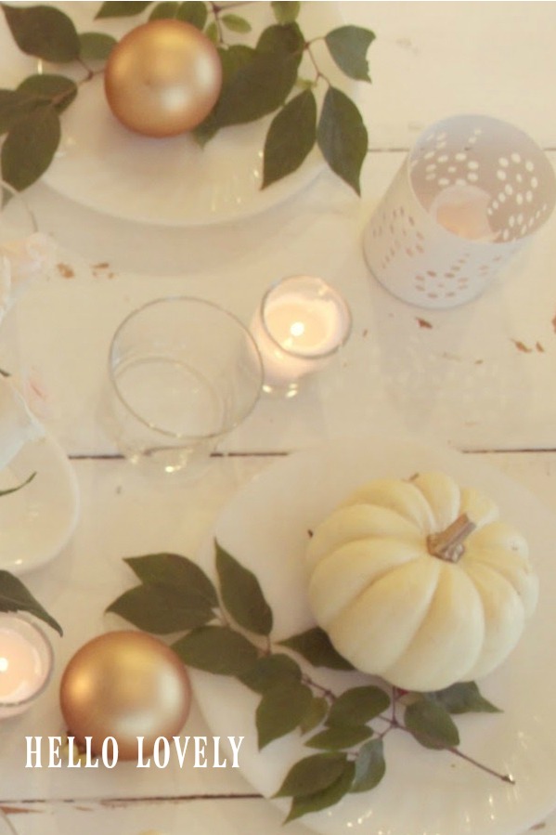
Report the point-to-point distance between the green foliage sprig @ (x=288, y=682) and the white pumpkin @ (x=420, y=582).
Approx. 82 mm
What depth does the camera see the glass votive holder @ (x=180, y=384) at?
Approx. 789 mm
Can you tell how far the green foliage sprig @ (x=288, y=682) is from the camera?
Approx. 722 mm
